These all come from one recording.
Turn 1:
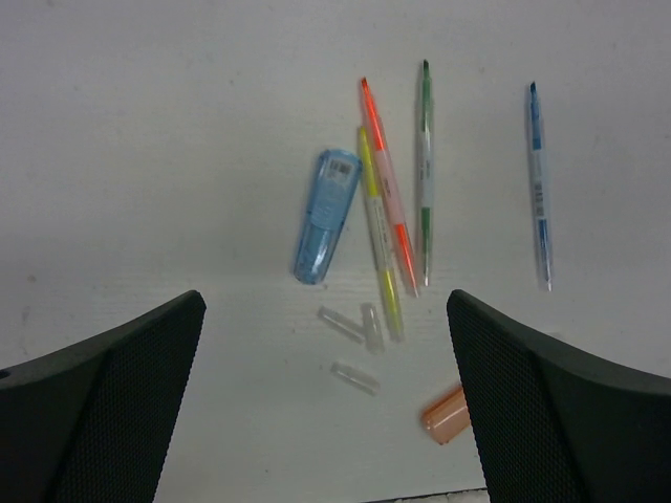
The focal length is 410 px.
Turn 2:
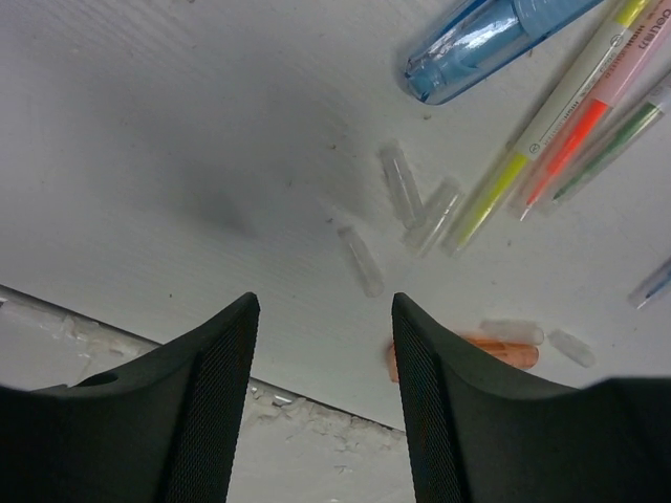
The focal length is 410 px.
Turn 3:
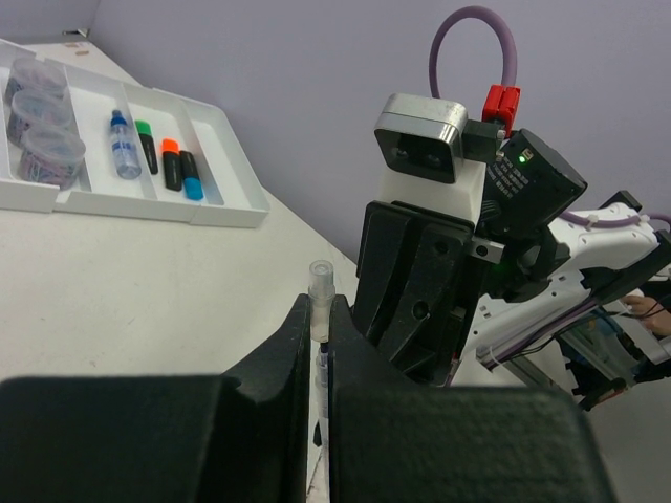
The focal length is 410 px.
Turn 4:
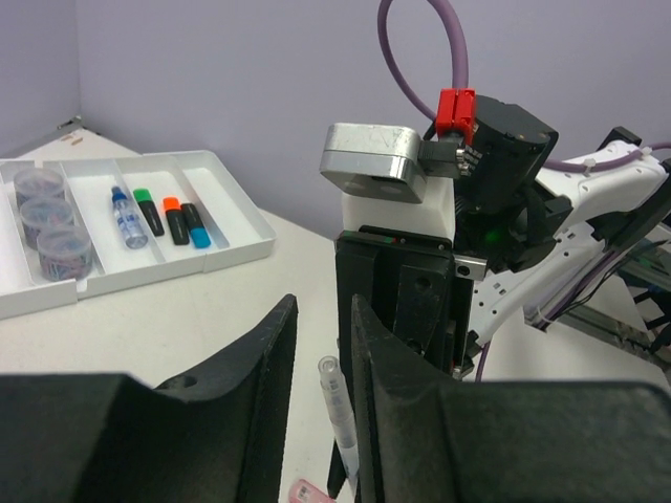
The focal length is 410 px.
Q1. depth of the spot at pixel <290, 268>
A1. 71.3cm

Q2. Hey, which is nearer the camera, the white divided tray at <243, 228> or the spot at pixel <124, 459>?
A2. The spot at pixel <124, 459>

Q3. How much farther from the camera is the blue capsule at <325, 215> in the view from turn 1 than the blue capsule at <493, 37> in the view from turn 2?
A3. 12.6cm

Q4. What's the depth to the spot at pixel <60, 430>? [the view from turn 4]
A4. 3.3cm

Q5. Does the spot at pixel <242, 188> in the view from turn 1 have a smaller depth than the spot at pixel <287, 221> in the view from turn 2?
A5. No

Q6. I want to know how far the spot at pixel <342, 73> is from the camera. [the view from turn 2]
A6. 13.8cm

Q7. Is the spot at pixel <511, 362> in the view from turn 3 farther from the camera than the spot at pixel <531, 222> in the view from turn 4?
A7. Yes

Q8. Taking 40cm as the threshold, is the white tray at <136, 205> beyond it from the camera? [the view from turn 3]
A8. Yes

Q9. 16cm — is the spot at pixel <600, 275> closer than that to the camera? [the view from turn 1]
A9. No

